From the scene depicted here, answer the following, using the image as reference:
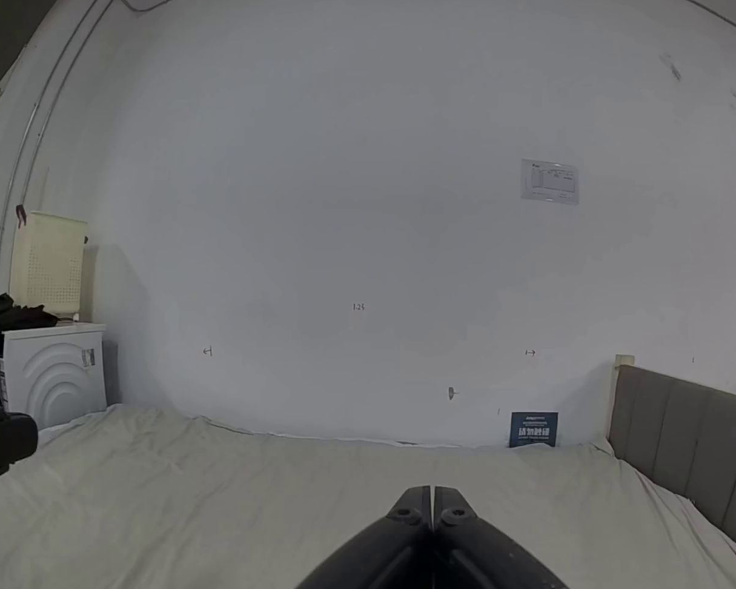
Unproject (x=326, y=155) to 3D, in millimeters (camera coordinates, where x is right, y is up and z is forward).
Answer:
(-174, 536, 1279)

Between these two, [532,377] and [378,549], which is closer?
[378,549]

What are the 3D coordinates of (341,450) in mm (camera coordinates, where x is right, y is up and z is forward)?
(-98, -483, 1008)

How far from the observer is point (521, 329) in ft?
3.569

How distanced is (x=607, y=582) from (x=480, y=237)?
105.8cm

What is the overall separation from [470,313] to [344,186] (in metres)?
0.652

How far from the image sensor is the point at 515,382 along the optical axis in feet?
3.528

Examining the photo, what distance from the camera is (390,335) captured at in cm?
117.7

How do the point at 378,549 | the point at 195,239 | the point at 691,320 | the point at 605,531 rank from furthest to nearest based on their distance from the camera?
the point at 195,239 > the point at 691,320 > the point at 605,531 > the point at 378,549

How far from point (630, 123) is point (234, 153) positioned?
5.466 ft

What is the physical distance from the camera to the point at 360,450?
1.016 meters

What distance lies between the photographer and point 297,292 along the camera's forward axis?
49.55 inches

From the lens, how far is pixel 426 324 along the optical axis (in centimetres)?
115.5

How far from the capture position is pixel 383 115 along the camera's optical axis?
1249 millimetres

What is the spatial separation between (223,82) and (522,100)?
1365 millimetres

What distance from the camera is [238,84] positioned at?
55.44 inches

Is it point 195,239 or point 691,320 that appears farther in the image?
point 195,239

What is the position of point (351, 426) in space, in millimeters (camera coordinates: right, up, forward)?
(-70, -470, 1176)

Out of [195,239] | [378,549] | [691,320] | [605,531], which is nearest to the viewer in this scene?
[378,549]

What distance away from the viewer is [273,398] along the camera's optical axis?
124.8cm

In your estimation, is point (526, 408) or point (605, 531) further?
point (526, 408)

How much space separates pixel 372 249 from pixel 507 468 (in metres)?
0.840

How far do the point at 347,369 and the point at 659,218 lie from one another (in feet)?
4.434
